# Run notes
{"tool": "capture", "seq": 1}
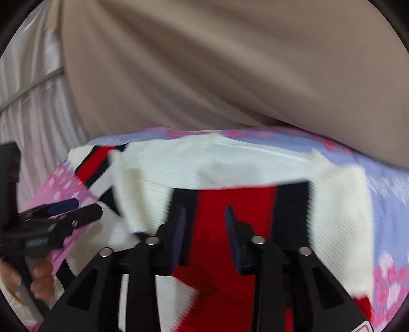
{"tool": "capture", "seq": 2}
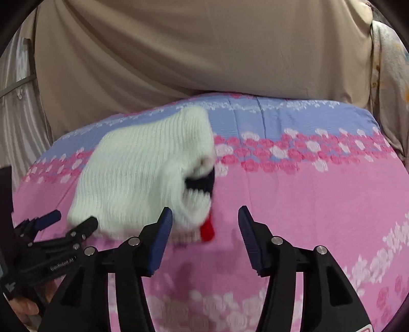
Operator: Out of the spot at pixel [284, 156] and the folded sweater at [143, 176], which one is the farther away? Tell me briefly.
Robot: The farther one is the spot at pixel [284, 156].
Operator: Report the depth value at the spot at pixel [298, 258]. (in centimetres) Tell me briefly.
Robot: Looks like 7 cm.
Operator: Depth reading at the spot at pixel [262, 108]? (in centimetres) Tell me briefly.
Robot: It's roughly 41 cm from the lens.
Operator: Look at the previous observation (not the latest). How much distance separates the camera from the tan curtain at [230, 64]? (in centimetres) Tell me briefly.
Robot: 19 cm or so.
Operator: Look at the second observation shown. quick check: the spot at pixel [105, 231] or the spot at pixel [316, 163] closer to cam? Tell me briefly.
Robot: The spot at pixel [105, 231] sits closer.
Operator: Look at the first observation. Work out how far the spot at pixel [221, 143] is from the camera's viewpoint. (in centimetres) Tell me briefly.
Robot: The camera is 28 cm from the spot at pixel [221, 143].
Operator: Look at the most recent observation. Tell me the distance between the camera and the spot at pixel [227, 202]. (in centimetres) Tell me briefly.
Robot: Looks like 21 cm.
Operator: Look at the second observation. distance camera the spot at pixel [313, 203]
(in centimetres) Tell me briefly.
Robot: The spot at pixel [313, 203] sits about 19 cm away.
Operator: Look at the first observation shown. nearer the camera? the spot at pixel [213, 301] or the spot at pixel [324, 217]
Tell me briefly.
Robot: That's the spot at pixel [213, 301].
